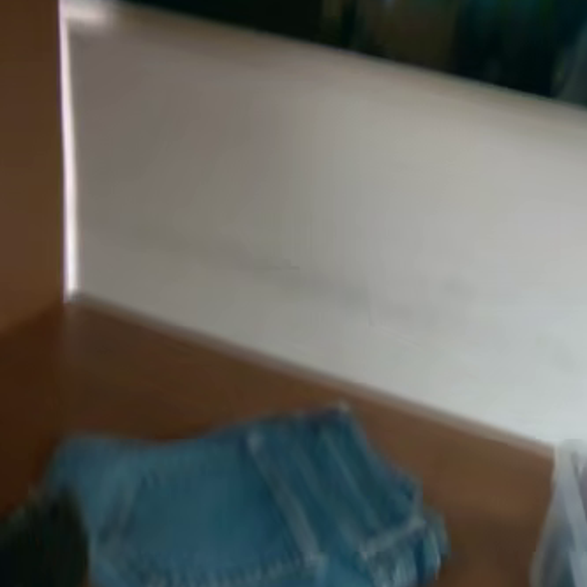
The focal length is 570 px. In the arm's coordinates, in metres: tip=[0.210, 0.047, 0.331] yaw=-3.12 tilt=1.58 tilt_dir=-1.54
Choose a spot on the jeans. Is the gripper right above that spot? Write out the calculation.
Jeans: at (258, 522)
Where the gripper would land: below the picture
Gap right in the picture ≈ -0.026 m
Gap up in the picture ≈ 0.264 m
Picture right, in the arm's axes = (cos(yaw), sin(yaw)) = (cos(-3.12), sin(-3.12)) = (-1.000, -0.022)
Picture up, in the arm's axes = (-sin(yaw), cos(yaw)) = (0.022, -1.000)
Move = gap right * picture right + gap up * picture up = -0.026 * (-1.000, -0.022) + 0.264 * (0.022, -1.000) = (0.032, -0.263) m
Goal = tip + move = (0.210, 0.047) + (0.032, -0.263) = (0.242, -0.216) m
Distance to move = sqrt(0.032^2 + (-0.263)^2) = 0.265 m
Lined up (within 0.02 m)? 0.265 >= 0.02, so no
